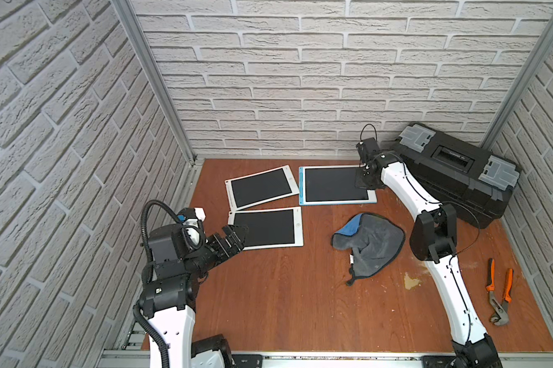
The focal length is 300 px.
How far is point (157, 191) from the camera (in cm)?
102.6
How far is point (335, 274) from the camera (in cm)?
92.0
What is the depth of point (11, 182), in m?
0.534
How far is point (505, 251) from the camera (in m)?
0.984
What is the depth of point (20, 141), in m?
0.545
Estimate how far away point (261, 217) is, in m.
1.081
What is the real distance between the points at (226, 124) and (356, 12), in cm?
61.0
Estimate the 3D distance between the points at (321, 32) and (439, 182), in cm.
59.7
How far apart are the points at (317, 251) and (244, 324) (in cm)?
29.8
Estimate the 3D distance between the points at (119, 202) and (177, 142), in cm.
39.7
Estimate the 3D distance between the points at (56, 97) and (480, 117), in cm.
125.4
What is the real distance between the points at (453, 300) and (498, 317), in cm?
26.8
